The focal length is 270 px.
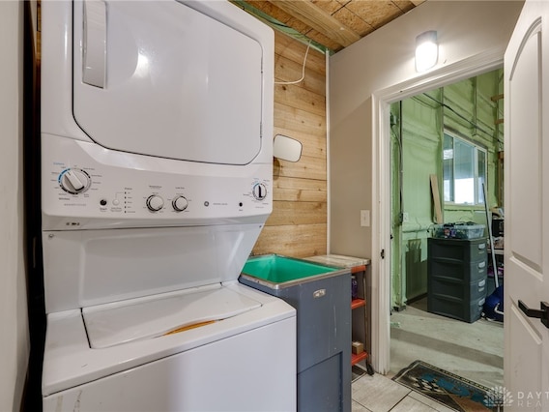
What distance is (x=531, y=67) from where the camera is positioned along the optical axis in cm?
100

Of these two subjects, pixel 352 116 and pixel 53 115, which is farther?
pixel 352 116

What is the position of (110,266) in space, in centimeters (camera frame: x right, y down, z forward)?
(-53, 20, 89)

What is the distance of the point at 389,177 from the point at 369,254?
0.60 meters

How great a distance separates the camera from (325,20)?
1.91 metres

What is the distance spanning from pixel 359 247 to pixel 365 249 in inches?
2.4

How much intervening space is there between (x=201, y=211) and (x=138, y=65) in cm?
48

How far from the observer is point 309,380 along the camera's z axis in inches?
50.0

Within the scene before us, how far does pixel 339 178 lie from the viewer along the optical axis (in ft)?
7.29

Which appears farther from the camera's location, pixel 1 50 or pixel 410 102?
pixel 410 102

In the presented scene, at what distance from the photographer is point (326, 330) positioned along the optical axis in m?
1.32

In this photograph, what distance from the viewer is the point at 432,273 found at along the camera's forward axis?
3.09 meters

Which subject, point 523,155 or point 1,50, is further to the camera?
point 523,155

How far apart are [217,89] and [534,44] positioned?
3.89 ft

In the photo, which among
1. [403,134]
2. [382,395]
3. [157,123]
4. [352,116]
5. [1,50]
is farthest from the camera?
[403,134]

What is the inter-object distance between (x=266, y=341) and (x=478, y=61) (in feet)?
5.88

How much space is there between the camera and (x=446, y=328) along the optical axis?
8.79ft

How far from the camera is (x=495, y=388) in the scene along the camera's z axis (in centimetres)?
176

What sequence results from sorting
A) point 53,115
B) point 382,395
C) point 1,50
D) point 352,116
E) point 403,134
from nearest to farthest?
1. point 1,50
2. point 53,115
3. point 382,395
4. point 352,116
5. point 403,134

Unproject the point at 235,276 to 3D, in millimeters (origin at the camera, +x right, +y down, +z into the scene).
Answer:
(-179, 324, 1251)

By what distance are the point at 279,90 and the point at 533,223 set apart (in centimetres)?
164

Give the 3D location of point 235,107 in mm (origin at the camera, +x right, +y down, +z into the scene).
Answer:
(-145, -366, 1011)

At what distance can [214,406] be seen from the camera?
2.44 feet
